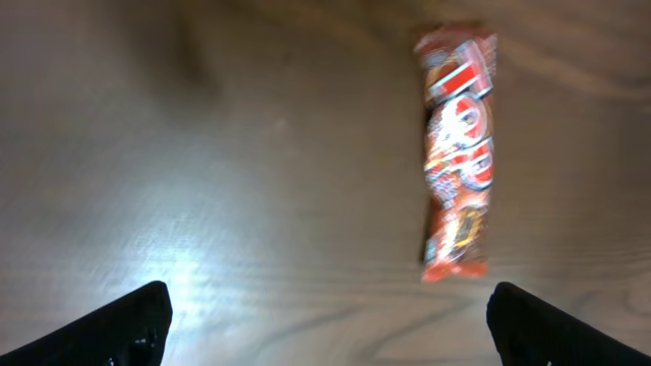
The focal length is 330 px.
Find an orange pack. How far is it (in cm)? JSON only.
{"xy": [455, 49], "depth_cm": 19.2}
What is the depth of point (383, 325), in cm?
26.0
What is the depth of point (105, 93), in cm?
15.6
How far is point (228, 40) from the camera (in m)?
0.166
